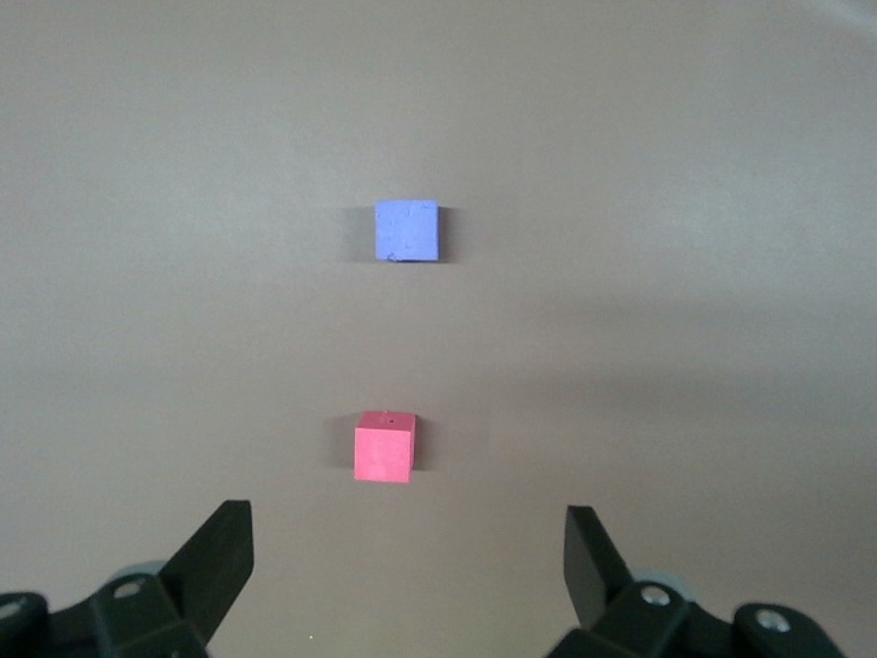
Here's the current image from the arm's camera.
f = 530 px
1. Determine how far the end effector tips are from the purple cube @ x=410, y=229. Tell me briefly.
I'd put it at 15.9 inches.
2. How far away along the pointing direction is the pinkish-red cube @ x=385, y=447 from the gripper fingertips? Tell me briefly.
The pinkish-red cube @ x=385, y=447 is 15.6 inches ahead.
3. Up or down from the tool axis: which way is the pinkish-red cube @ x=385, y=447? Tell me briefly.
Move down.
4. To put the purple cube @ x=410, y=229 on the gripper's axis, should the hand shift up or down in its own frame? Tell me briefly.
Shift up.
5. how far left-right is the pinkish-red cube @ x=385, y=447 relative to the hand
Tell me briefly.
2.0 inches left or so.
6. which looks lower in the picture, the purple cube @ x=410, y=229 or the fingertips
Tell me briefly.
The fingertips are lower in the picture.
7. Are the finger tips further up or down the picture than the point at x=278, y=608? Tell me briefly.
In the picture, the finger tips appear further up.
